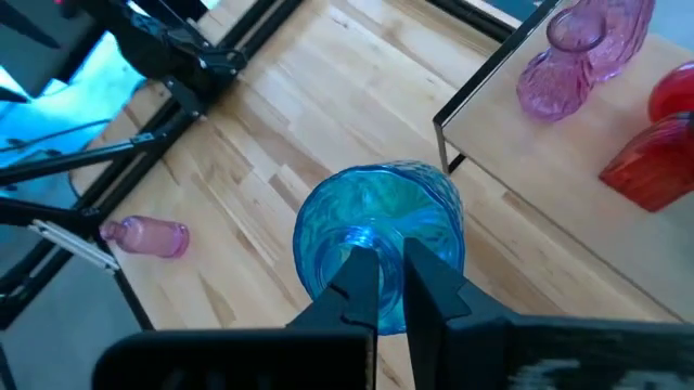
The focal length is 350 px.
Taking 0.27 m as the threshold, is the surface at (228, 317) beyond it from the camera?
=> Yes.
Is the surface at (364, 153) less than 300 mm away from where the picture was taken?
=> No.
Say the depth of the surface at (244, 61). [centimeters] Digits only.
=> 67.8
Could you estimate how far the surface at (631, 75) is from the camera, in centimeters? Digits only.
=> 32.6
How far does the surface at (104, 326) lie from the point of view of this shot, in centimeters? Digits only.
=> 166.1
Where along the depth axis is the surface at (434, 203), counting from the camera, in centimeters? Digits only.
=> 11.9
